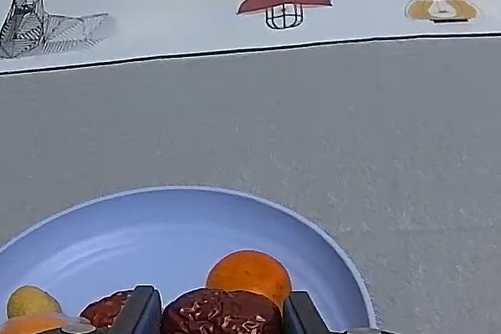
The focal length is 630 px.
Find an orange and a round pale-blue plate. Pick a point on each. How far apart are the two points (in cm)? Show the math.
Orange: at (244, 270), depth ≈ 27.2 cm
Round pale-blue plate: at (161, 237), depth ≈ 32.9 cm
Offset in the image plane ≈ 4.3 cm
Depth offset = 32.9 − 27.2 = 5.7 cm
Distance = √(offset in the image plane² + depth offset²) = √(4.3² + 5.7²) = 7.1 cm
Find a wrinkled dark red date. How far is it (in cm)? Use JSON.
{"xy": [230, 331], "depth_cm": 13.4}
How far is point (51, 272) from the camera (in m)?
0.32
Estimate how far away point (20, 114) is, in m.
0.48
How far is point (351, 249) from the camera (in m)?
0.32
